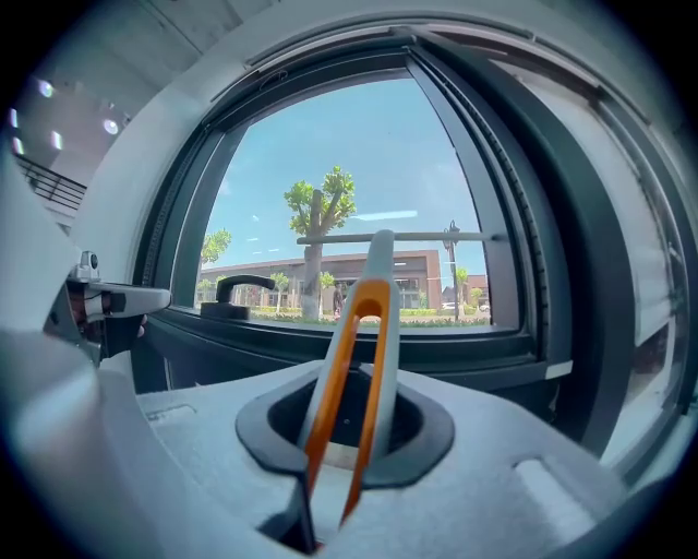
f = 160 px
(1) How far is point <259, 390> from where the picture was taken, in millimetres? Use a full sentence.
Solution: The distance from the camera to point <259, 390> is 62 millimetres.
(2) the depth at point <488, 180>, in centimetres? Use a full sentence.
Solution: The depth of point <488, 180> is 13.8 centimetres.
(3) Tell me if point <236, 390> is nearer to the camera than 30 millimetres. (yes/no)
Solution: No.
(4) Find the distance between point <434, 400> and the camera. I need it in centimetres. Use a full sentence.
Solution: From the viewpoint of this photo, point <434, 400> is 5.8 centimetres away.
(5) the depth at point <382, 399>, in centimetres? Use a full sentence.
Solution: Along the camera's viewing axis, point <382, 399> is 6.0 centimetres out.
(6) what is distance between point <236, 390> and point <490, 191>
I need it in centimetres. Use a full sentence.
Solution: In the real scene, point <236, 390> and point <490, 191> are separated by 26.8 centimetres, point to point.
